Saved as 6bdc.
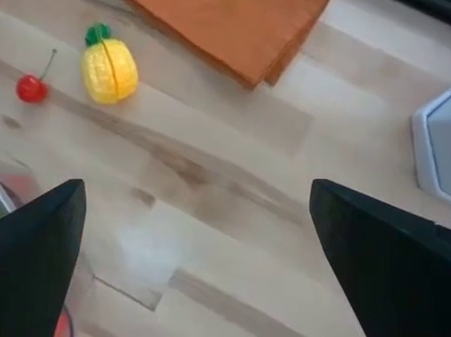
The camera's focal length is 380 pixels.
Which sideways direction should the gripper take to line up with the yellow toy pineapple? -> left
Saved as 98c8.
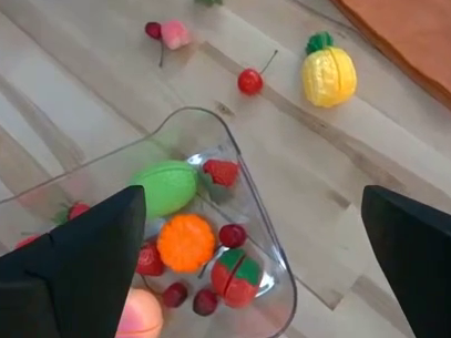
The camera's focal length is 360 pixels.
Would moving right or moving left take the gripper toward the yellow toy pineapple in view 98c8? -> right
